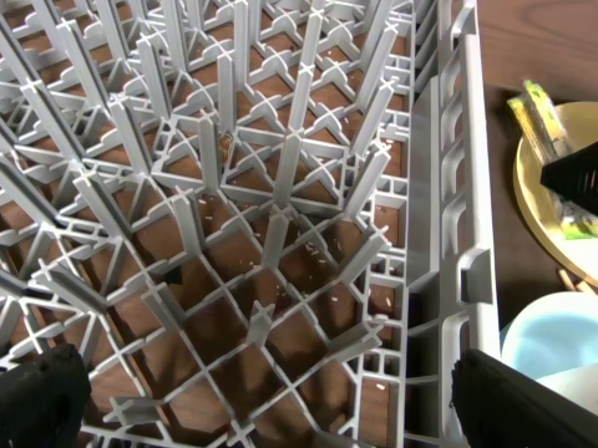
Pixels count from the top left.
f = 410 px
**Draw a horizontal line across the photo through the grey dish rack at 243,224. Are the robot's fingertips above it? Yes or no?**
No

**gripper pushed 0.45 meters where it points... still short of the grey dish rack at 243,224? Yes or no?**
No

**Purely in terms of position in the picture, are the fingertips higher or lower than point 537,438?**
Higher

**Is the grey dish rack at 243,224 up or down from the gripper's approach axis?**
Down

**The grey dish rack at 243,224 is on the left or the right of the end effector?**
left

